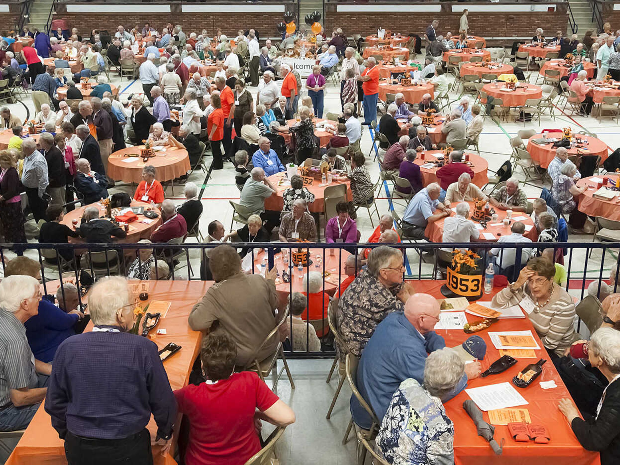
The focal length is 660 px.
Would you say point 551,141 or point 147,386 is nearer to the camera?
point 147,386

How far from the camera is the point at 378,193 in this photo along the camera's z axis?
11399 mm

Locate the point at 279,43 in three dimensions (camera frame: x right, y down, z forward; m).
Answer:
(-1.18, -7.41, 25.77)

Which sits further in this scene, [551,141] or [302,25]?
[302,25]

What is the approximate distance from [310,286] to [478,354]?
2313 millimetres

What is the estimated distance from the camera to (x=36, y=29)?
23.7 meters

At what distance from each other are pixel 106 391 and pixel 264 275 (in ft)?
10.9

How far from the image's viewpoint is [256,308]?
443cm

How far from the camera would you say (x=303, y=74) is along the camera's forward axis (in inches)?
697

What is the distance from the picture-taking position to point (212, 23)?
2689 cm

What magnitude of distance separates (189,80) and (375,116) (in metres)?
4.56

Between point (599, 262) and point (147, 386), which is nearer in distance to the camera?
point (147, 386)

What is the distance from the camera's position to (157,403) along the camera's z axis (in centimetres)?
327

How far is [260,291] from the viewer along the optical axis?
4.45 m

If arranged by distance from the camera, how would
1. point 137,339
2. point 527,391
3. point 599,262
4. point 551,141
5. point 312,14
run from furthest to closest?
1. point 312,14
2. point 551,141
3. point 599,262
4. point 527,391
5. point 137,339

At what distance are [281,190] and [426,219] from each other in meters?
2.05

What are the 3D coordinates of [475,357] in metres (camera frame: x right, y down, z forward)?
(1.05, 0.80, 4.17)

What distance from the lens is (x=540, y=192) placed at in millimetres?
11263

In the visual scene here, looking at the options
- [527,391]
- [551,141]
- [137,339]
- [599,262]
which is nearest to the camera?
[137,339]

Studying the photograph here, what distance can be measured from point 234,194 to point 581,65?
10.8 meters

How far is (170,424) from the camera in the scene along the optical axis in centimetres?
336

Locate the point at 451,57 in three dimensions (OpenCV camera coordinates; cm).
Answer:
(447, -554, 2080)

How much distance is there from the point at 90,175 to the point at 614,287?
7.20m
